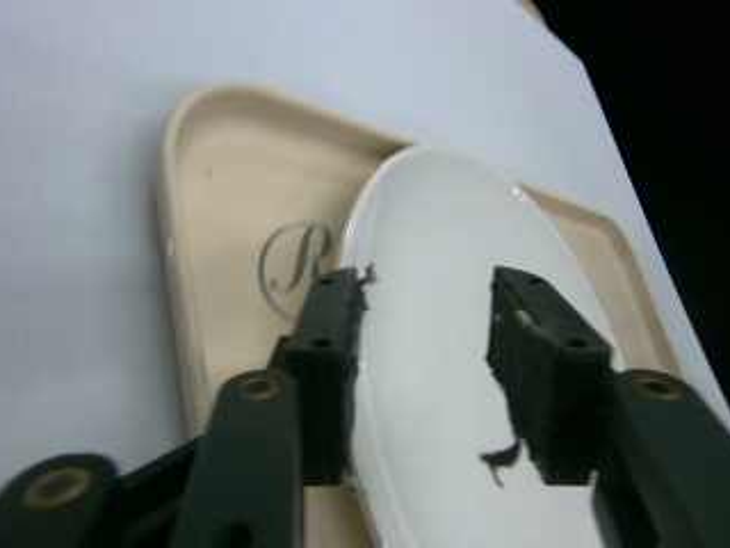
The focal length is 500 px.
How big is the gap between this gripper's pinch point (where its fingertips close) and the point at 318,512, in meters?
0.06

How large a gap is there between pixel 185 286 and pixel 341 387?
53 mm

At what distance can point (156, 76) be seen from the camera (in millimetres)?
138

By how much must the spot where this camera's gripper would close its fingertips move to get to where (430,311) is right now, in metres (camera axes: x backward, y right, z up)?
(-0.069, 0.010, -0.006)

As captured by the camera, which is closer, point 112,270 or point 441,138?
point 112,270

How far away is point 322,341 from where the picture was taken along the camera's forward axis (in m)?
0.07

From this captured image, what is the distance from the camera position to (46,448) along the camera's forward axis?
92 mm

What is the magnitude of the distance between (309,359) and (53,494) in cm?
3.3

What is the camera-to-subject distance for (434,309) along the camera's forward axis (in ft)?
0.60

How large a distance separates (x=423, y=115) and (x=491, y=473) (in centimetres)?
16.8

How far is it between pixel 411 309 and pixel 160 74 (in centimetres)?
10.6

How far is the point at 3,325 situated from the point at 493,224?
0.20 metres

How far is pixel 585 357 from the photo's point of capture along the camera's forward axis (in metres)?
0.07

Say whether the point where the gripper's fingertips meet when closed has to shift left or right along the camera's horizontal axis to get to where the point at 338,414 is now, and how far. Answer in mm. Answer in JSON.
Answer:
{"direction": "left", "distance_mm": 18}

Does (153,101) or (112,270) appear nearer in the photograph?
(112,270)

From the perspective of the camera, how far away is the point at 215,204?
0.440 ft

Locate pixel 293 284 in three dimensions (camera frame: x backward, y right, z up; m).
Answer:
(-0.144, -0.021, -0.003)

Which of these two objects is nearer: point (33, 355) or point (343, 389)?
point (343, 389)

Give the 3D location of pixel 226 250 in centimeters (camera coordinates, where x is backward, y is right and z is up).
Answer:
(-13.2, -3.6, 0.6)

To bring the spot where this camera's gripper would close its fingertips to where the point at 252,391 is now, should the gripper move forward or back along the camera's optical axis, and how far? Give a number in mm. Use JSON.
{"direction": "back", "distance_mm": 46}

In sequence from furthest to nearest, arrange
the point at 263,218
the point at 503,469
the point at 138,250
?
1. the point at 503,469
2. the point at 263,218
3. the point at 138,250

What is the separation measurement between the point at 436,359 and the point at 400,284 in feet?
0.10

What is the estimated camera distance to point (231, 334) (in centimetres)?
12.5

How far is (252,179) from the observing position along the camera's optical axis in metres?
0.15

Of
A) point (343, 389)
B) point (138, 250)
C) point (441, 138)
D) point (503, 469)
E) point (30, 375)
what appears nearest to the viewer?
point (343, 389)

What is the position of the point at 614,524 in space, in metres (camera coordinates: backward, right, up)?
(-0.064, 0.033, -0.033)

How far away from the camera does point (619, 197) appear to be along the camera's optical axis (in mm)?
513
